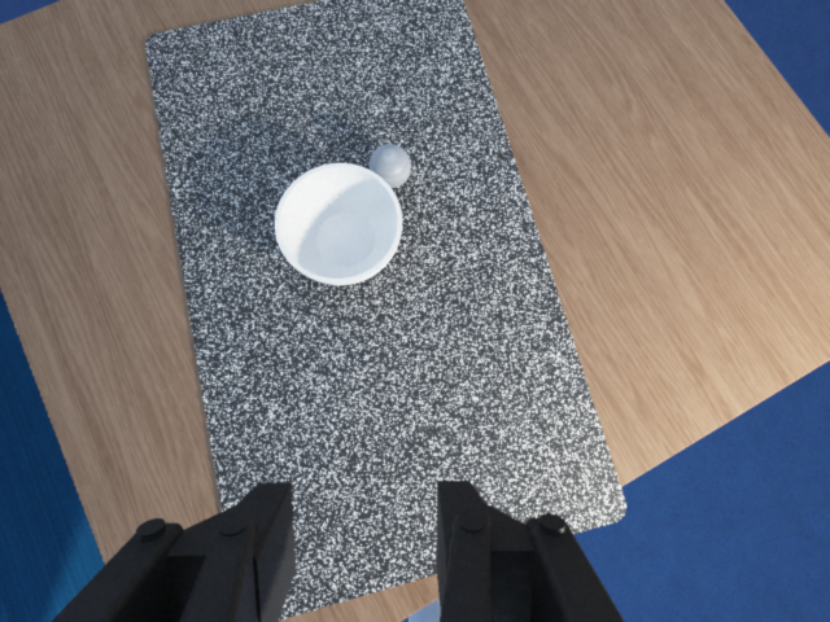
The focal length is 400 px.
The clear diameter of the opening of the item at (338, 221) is 10.1 centimetres.
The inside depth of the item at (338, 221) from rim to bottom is 4.3 centimetres.
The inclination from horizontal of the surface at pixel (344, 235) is 0 deg.
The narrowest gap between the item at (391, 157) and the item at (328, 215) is 1.0 centimetres.
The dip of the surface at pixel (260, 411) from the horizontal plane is 0 deg.
